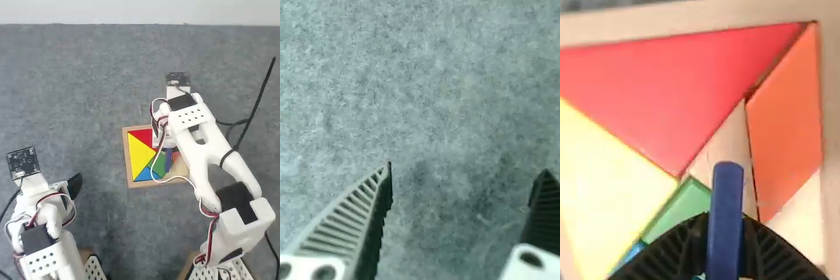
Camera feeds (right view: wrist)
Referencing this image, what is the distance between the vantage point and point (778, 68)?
0.424 feet

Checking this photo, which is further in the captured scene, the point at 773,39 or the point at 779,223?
the point at 779,223

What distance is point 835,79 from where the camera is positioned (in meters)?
0.130

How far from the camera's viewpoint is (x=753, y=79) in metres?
0.132

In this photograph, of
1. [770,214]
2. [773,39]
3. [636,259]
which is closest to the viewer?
[636,259]

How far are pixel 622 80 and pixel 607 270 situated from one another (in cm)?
8.4

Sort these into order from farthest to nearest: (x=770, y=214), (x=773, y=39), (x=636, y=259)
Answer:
(x=770, y=214) → (x=773, y=39) → (x=636, y=259)

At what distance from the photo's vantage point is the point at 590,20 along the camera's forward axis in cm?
13.5

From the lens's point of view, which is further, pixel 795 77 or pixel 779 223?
pixel 779 223

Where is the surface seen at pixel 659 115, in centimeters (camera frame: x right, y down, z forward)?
(-1.4, -0.9, 14.1)

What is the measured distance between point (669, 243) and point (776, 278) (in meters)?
0.032

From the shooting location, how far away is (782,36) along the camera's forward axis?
12.6 centimetres

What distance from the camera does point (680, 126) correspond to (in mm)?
141

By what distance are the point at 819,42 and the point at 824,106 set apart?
2.2 cm

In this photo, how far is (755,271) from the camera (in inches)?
4.12

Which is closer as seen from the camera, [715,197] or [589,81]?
[715,197]

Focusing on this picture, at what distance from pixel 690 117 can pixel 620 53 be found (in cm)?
3.2

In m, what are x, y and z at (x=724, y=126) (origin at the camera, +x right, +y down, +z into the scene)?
(0.009, -0.005, 0.140)

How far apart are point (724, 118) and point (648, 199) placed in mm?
45

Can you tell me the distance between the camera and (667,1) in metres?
0.137

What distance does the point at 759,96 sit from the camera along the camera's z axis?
0.435 feet

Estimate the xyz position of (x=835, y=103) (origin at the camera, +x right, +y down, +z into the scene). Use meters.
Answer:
(0.047, -0.013, 0.132)

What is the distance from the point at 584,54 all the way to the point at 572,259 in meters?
0.087
